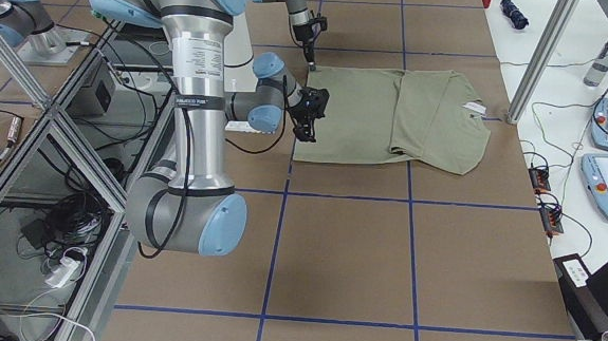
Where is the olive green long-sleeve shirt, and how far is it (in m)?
(436, 117), 1.453 m
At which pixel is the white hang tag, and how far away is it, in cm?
(471, 105), 148.8 cm
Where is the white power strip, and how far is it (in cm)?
(67, 266), 184.3 cm
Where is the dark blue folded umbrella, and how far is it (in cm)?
(518, 19), 197.4 cm
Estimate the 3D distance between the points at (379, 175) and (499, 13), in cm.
140.5
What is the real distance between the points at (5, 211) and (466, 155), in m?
2.323
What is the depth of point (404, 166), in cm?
131.6
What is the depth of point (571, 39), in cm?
194.0
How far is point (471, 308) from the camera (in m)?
1.035
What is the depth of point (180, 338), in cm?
98.6
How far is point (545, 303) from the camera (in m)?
1.040
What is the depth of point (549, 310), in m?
1.030
